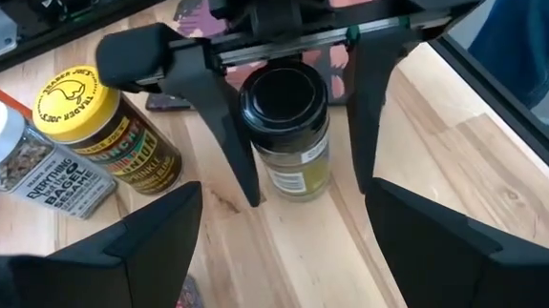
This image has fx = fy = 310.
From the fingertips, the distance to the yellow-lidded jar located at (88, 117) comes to 13 cm.
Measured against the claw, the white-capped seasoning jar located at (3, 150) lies left.
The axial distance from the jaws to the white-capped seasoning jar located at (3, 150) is 7 cm.
